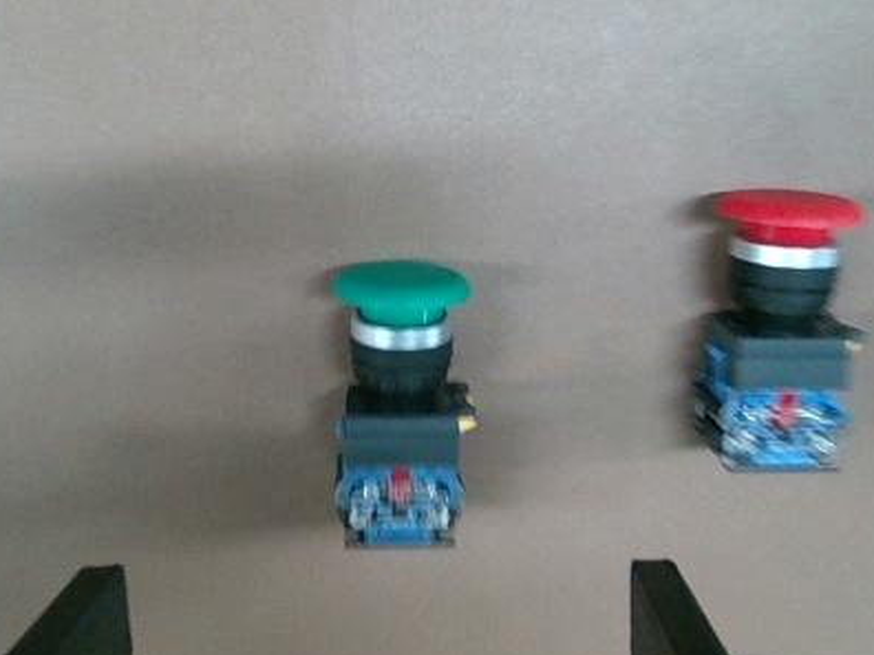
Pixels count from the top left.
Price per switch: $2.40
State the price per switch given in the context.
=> $2.40
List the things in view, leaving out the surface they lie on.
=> two push-button switches, two dark gripper fingers
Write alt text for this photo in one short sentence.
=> Two mushroom-head push-button switches lie on a plain brownish-grey surface in front of a gripper.
After a 4 centimetres push forward along its pointing axis, is the end effector still shy of the red-capped push button @ (786, 329)? Write 1 for yes and 0 for no.
=> 1
how much do we translate the arm in the plane perpendicular to the gripper's axis to target the red-capped push button @ (786, 329)
(Unit: centimeters) Reply in plain English.
=> That's 10.9 centimetres right and 3.3 centimetres up.
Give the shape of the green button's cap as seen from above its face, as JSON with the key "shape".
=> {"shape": "round"}
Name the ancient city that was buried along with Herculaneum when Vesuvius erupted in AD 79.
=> Pompeii
